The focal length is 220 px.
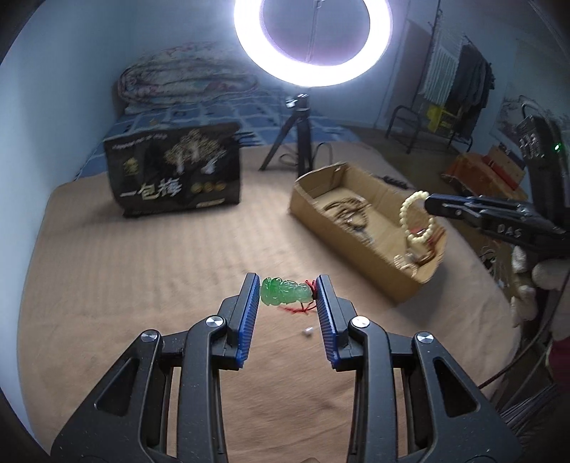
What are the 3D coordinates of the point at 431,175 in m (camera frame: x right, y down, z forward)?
(1.171, -0.401, 1.454)

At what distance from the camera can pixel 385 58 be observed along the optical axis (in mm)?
1439

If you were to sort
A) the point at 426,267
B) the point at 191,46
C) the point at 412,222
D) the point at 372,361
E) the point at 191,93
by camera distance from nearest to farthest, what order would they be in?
the point at 372,361 → the point at 426,267 → the point at 412,222 → the point at 191,46 → the point at 191,93

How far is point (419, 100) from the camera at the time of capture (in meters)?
1.490

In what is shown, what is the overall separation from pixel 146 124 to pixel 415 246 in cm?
94.9

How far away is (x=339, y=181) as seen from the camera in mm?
462

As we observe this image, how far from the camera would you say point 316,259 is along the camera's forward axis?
328 millimetres

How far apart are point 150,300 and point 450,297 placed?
481 millimetres

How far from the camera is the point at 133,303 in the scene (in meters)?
0.226

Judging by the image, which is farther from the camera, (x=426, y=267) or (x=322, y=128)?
(x=322, y=128)

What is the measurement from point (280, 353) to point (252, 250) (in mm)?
155

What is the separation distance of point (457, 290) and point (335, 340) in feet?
1.322

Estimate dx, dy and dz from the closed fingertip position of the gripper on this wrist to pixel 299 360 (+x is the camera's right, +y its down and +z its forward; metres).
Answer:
(0.015, 0.121, 0.088)

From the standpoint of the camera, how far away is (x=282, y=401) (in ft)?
0.594

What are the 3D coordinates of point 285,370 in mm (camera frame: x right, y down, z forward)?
(-1, 164, 208)

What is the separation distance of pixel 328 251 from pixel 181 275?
0.733 feet

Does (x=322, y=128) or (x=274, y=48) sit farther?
(x=322, y=128)

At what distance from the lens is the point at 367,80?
1594 mm

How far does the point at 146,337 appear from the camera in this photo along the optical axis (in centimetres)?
6.0

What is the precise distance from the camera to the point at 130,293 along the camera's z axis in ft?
0.768

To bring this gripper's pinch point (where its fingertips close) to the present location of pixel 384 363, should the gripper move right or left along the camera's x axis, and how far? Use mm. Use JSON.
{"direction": "right", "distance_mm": 30}

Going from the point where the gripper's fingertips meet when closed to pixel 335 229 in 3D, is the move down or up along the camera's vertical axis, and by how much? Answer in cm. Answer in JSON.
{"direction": "up", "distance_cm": 2.8}

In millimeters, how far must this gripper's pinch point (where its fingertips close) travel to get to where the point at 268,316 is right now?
148

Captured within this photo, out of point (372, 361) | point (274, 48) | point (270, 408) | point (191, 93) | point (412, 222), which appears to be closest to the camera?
point (372, 361)

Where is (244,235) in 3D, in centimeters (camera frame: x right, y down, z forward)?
(-6.5, 1.6, 34.2)

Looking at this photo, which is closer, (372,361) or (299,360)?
(372,361)

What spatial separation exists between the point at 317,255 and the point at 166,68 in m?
1.016
